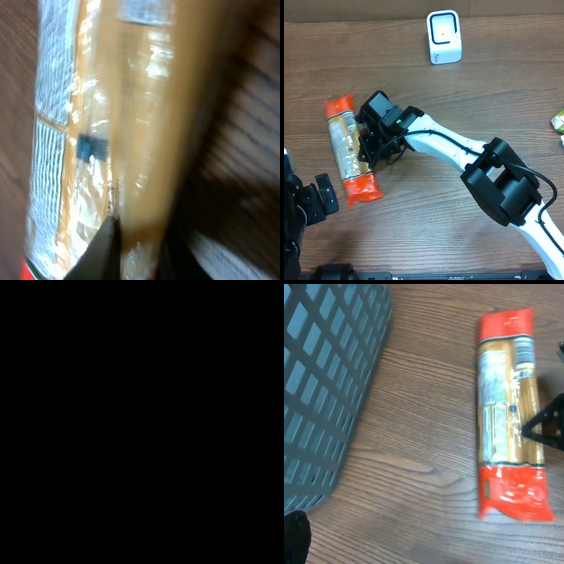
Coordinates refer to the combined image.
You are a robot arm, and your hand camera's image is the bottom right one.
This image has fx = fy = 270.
- the point at 527,431 sideways correction: 10.1cm right.
- sensor-to-point at 527,431 distance: 33.0cm.
